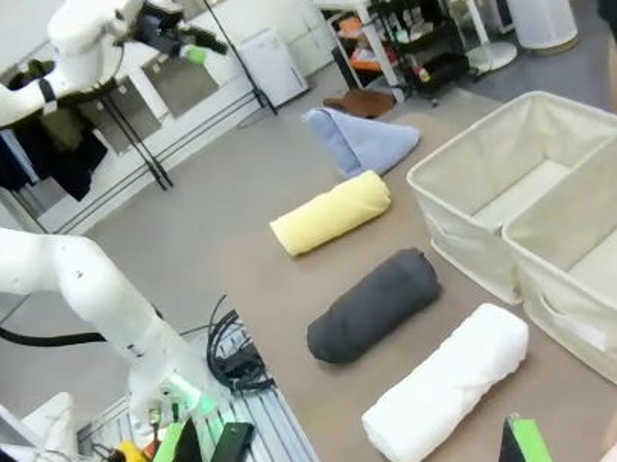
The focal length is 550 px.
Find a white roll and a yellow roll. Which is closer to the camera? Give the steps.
White roll: pixel (424, 406), depth ≈ 59.7 cm
Yellow roll: pixel (357, 201), depth ≈ 96.9 cm
Compare the depths: 59.7 < 96.9
Closer to the camera: white roll
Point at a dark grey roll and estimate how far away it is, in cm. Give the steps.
Pixel: (401, 286)
Edge pixels: (313, 353), (431, 264)
Span in the image = √((431 − 313)² + (353 − 264)²) = 148 px
Real span ≈ 20.7 cm
Depth = focal length × real span / span in the image = 550 × 20.7 / 148 = 76.9 cm
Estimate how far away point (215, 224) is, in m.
3.18
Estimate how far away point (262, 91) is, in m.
4.07
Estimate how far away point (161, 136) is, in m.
4.02
